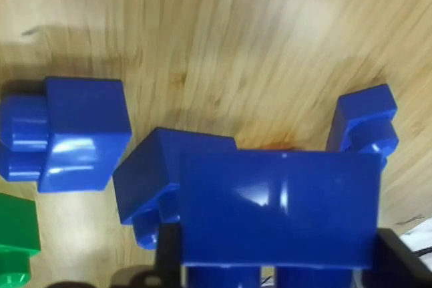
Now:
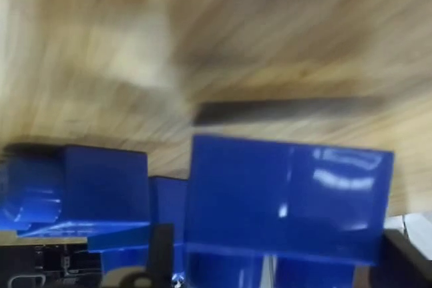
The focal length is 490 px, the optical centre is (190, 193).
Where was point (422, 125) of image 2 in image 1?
out of view
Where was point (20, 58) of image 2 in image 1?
out of view
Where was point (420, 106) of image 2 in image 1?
out of view
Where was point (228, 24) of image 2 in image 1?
out of view
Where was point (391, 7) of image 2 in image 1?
out of view
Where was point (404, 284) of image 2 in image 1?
on the gripper
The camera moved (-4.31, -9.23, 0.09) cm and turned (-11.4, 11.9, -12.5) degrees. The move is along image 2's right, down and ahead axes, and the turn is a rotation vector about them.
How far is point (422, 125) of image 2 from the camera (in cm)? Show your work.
Same point in image 1: out of view, so can't triangulate
Depth: about 19.0 cm
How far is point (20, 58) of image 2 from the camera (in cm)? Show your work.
Same point in image 1: out of view, so can't triangulate
Depth: about 11.3 cm
